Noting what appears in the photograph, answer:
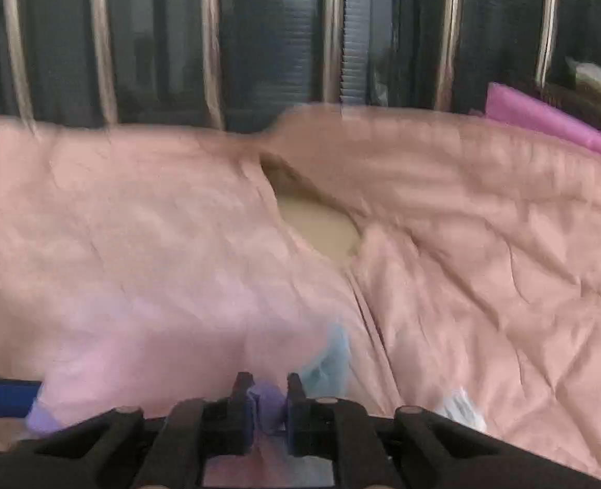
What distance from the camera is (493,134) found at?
20.9cm

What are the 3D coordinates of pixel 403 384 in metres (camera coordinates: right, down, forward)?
(0.053, 0.069, 0.181)

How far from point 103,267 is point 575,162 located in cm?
33.1

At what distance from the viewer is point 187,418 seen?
3.12 inches

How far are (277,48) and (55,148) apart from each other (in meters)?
0.289

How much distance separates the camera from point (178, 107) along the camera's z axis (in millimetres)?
457

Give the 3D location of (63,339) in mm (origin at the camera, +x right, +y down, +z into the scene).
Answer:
(-146, 55, 201)

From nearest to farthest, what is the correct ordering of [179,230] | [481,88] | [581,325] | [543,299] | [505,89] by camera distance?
[581,325] < [543,299] < [179,230] < [505,89] < [481,88]

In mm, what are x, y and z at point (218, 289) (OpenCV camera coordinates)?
(-54, 29, 248)

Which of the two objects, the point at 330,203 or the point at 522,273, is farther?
the point at 330,203

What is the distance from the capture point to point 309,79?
43.5 centimetres

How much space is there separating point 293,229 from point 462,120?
0.156 m

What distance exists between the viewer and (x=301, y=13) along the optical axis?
0.399m

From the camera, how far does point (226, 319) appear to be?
8.82 inches

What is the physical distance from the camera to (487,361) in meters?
0.199

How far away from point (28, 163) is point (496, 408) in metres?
0.494

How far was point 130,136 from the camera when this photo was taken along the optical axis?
40.5 centimetres

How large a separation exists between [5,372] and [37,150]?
1.001 feet

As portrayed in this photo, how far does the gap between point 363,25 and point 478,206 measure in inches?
12.86

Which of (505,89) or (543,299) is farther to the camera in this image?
(505,89)

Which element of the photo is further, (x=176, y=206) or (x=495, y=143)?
(x=176, y=206)

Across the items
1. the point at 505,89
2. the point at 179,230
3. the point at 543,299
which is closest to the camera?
the point at 543,299

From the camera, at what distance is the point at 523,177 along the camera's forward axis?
0.214 m
